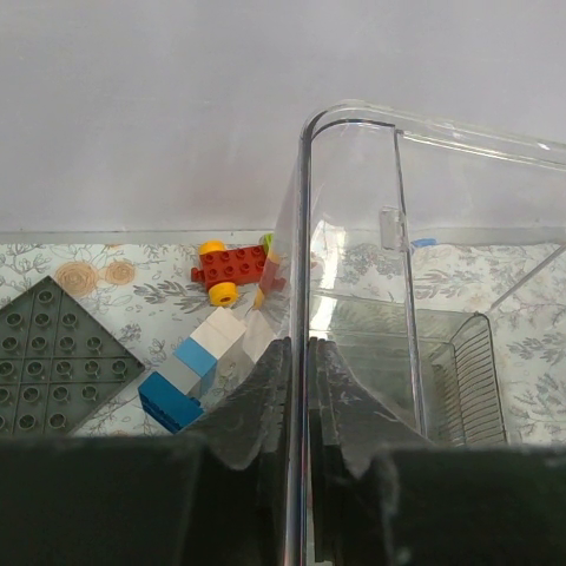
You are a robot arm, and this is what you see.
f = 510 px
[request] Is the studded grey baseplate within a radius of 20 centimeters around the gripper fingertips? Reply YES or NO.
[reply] NO.
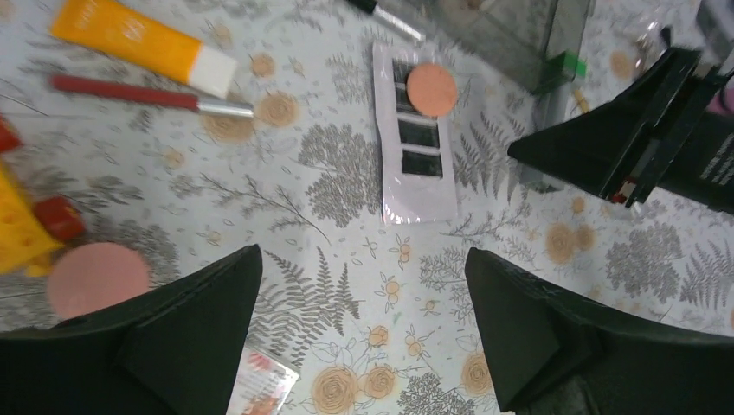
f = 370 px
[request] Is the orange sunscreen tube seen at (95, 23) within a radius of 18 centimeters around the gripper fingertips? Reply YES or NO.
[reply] NO.
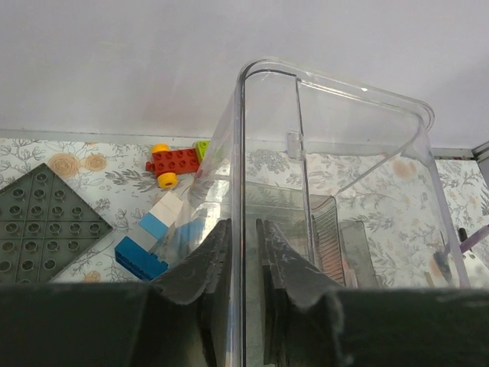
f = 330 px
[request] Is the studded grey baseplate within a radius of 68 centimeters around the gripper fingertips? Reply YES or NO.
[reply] YES.
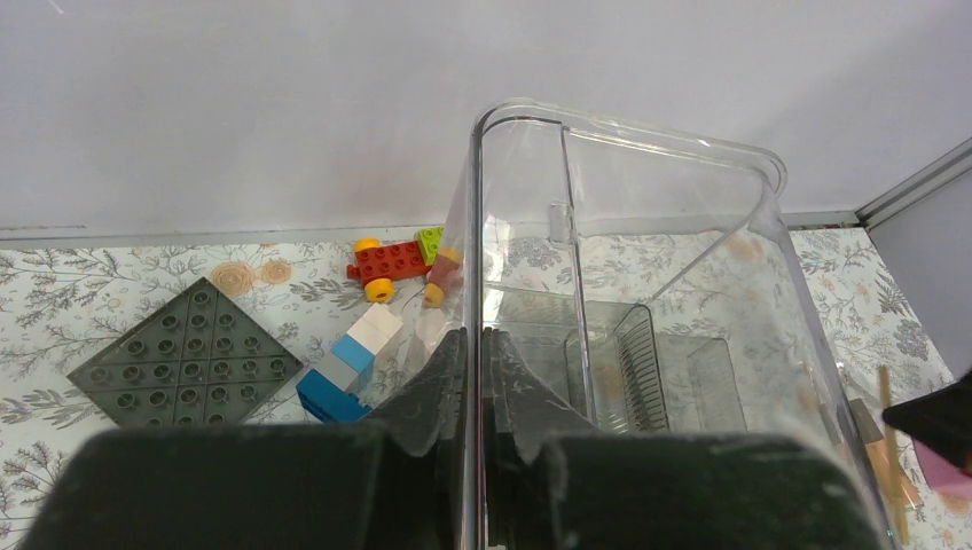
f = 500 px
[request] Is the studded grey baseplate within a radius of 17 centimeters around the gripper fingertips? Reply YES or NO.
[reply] NO.
